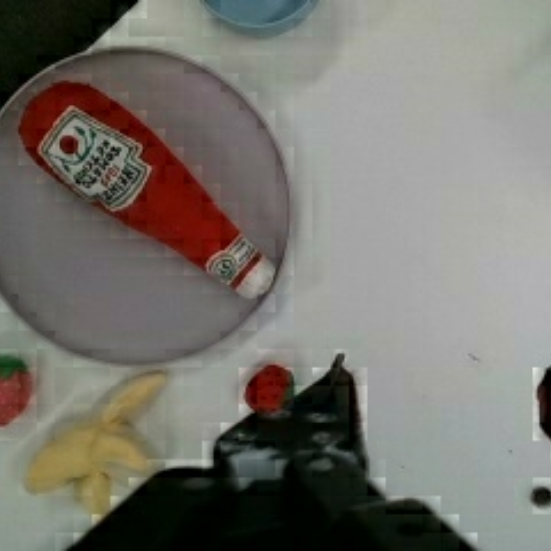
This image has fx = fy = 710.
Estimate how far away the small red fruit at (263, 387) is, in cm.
57.1
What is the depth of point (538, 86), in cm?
59.0
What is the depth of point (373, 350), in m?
0.590
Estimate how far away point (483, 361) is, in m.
0.590
